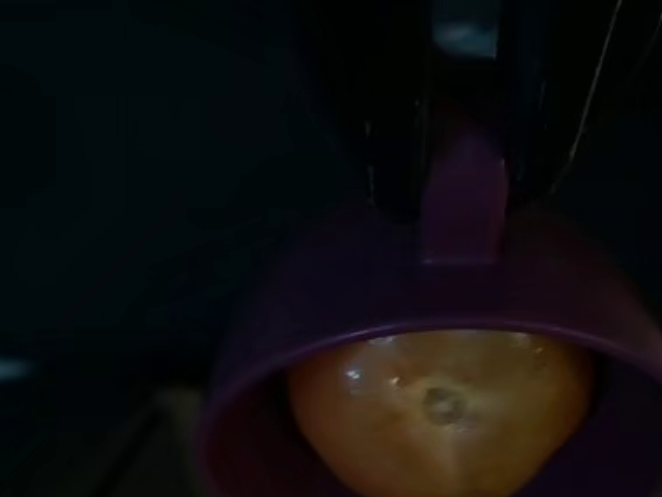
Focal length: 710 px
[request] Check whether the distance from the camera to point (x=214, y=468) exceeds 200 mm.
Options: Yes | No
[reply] No
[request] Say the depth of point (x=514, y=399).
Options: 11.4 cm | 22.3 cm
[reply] 11.4 cm
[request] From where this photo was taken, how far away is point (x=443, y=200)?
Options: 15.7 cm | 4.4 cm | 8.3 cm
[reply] 8.3 cm
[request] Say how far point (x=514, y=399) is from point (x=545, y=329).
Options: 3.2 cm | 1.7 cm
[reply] 3.2 cm
